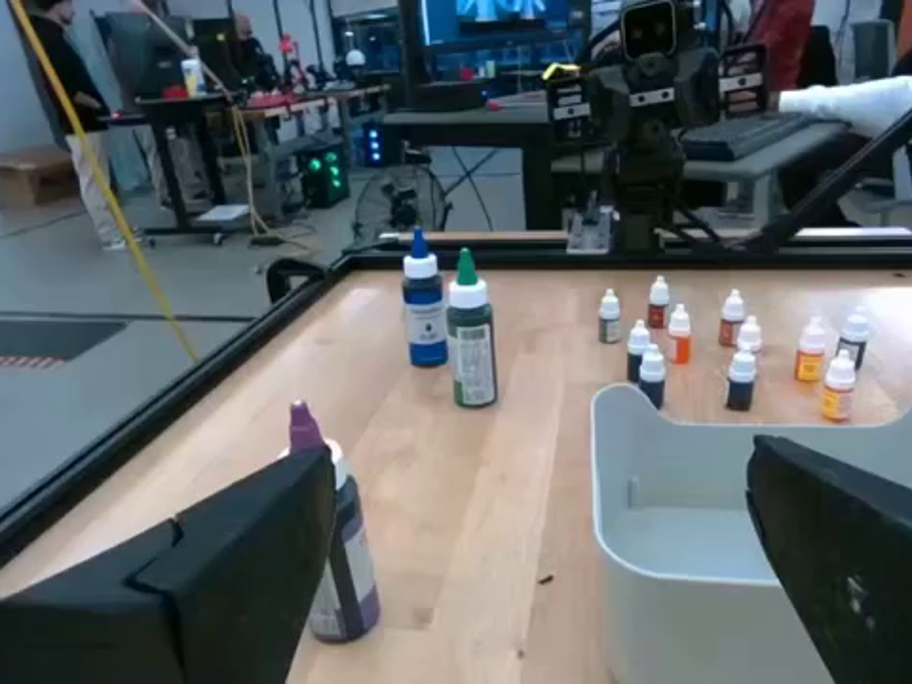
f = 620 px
Question: To get to the small bottle near (840, 379), must the cap near (418, 263) move right or left in the picture?
Answer: right

Question: Judging by the image, which way, down or up, should the small bottle near (840, 379) go to reach the cap near (418, 263)?
Answer: up

